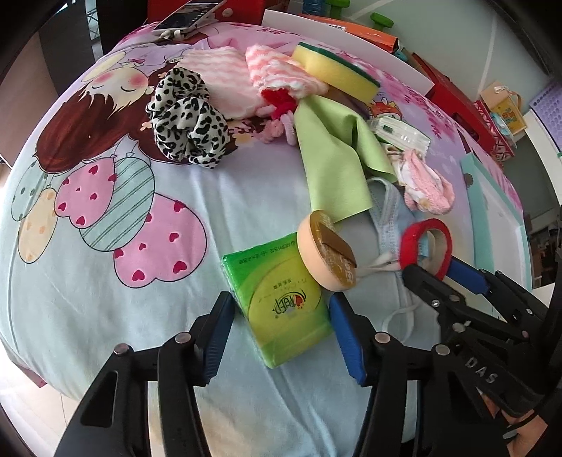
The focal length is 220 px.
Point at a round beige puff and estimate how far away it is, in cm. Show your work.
Position in the image: (326, 252)
Opposite edges: (302, 221), (350, 288)
Span in the image = √((350 − 302)² + (288 − 221)²) = 82 px
Actual span ≈ 4.3 cm
Depth = focal length × actual span ÷ span in the image = 220 × 4.3 ÷ 82 = 11.5 cm
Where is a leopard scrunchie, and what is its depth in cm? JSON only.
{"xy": [189, 119], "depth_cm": 10.0}
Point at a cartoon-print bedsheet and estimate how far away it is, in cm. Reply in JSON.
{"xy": [105, 298], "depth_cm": 10.0}
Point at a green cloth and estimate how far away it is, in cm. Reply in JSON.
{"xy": [334, 165], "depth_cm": 13.3}
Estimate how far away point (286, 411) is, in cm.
10.6
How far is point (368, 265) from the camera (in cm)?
14.7
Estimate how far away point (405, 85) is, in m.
0.30
